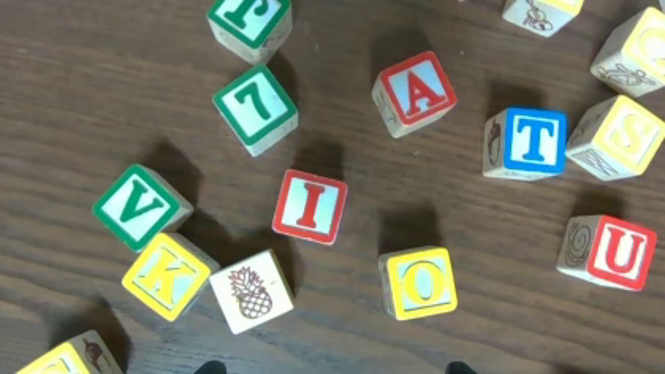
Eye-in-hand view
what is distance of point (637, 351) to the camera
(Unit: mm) About 271 mm.
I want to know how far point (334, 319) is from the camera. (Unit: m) About 0.26 m.
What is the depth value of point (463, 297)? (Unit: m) About 0.27 m.
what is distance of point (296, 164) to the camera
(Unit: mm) About 270 mm.
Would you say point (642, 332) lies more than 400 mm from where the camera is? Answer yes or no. No.
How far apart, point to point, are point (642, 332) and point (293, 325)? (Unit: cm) About 19 cm.
